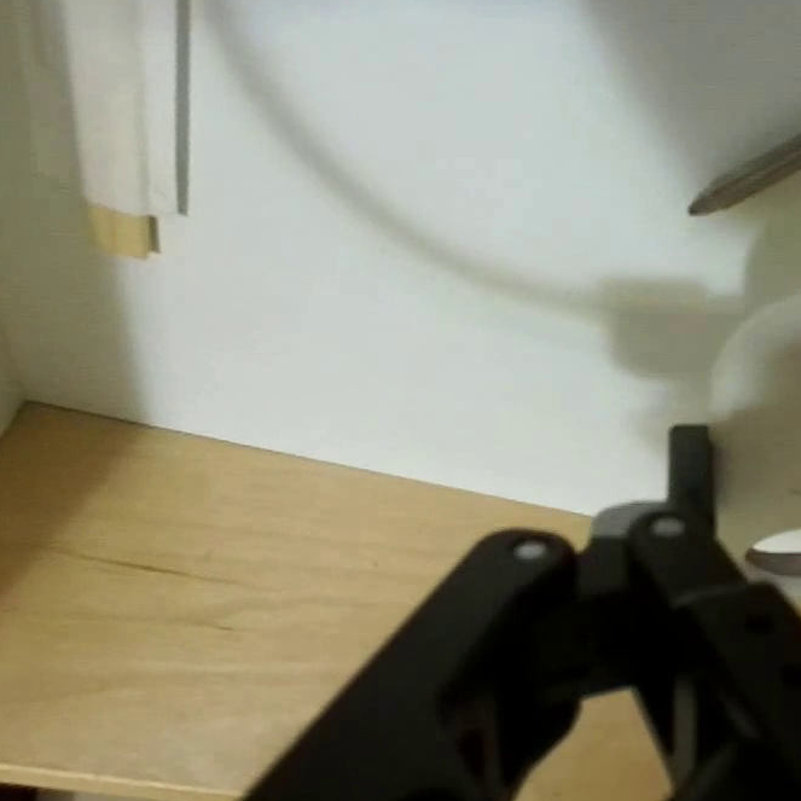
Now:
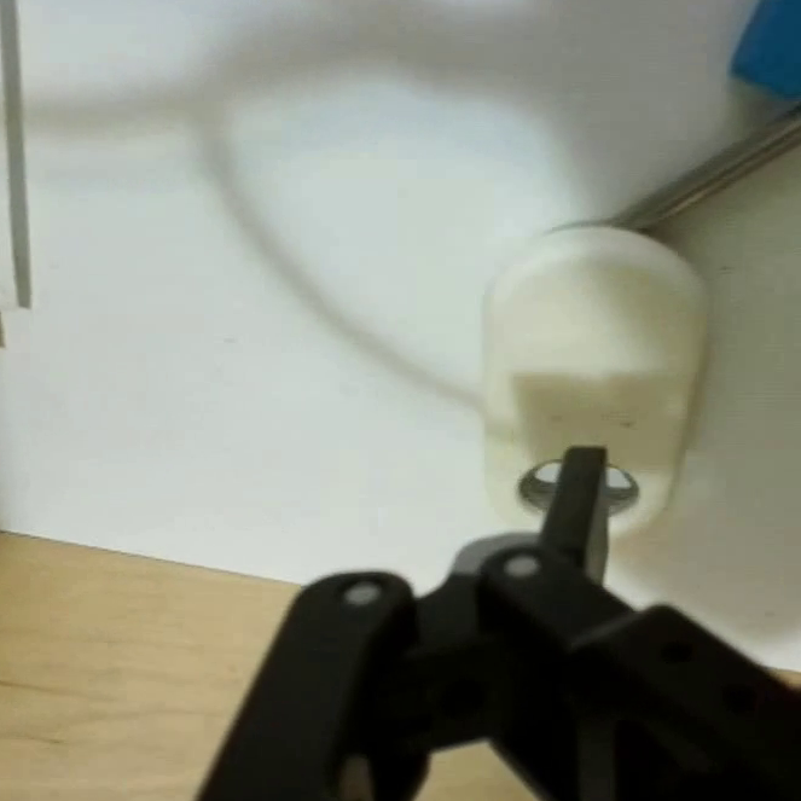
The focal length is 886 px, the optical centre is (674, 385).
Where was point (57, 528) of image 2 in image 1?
[204, 425]
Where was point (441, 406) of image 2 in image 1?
[583, 321]
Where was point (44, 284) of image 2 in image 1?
[201, 192]
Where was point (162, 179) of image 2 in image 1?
[328, 92]
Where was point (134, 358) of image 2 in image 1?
[287, 268]
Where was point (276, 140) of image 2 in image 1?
[446, 54]
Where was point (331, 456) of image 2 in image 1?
[470, 365]
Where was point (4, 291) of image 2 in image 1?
[164, 198]
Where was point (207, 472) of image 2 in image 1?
[349, 378]
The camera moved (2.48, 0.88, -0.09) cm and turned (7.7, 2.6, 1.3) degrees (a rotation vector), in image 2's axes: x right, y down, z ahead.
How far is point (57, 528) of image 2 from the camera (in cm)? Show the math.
Match in image 1: (204, 425)
Lens distortion: small
Without the rotation = (204, 425) rotated by (-7.7, -2.6, -1.3) degrees = (145, 560)
Parallax in x = 145 - 57 = 88 px
Pixels from centre = 145 - 674 = -529 px
Depth = (focal length · move right - pixels from centre · move ahead) / parallax = (886 · 2.48 - (-529) · (-0.09)) / 88 = (2197.28 - 47.61) / 88 = 2149.67 / 88 = 24.4 cm
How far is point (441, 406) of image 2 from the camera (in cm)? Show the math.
Match in image 1: (583, 321)
Lens distortion: small
Without the rotation = (583, 321) rotated by (-7.7, -2.6, -1.3) degrees = (542, 443)
Parallax in x = 542 - 441 = 101 px
Pixels from centre = 542 - 674 = -132 px
Depth = (focal length · move right - pixels from centre · move ahead) / parallax = (886 · 2.48 - (-132) · (-0.09)) / 101 = (2197.28 - 11.88) / 101 = 2185.4 / 101 = 21.6 cm
